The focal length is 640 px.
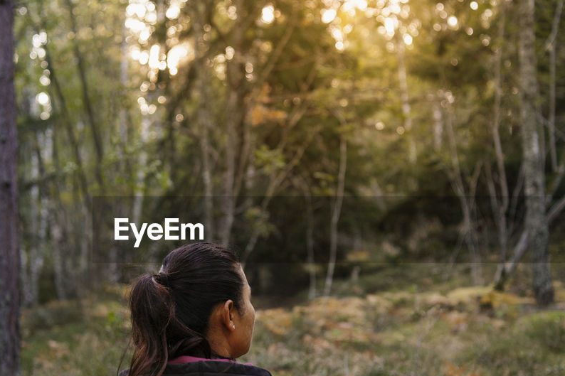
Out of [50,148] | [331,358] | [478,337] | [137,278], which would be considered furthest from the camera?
[50,148]

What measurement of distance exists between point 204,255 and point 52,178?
13.9m

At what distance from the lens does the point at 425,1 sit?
18.0 meters

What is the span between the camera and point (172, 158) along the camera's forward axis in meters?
13.4

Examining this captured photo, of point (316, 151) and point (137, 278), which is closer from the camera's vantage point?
point (137, 278)

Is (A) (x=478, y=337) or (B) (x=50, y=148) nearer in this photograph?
(A) (x=478, y=337)

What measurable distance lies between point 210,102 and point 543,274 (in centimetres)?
806

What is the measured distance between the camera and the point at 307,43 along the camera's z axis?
14.7 meters

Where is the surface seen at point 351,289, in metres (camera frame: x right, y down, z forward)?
(1.59, 2.38, 15.02)

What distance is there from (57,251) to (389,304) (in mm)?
10760

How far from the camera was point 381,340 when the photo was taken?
29.4ft

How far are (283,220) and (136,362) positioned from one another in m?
14.2

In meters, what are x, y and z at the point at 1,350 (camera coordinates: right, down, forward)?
(-3.36, 1.95, 7.34)

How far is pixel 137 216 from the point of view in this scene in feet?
52.1

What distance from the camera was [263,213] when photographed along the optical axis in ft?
40.6

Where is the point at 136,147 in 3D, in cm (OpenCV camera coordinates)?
(-238, -66, 1036)

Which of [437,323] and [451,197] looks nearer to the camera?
[437,323]

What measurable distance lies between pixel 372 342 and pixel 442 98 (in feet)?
30.5

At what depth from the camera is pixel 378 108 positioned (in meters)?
14.7

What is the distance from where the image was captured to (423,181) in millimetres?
17483

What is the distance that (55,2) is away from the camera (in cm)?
2430

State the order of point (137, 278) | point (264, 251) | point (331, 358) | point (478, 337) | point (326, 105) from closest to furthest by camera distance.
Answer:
point (137, 278), point (331, 358), point (478, 337), point (326, 105), point (264, 251)

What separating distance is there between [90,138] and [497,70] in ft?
56.3
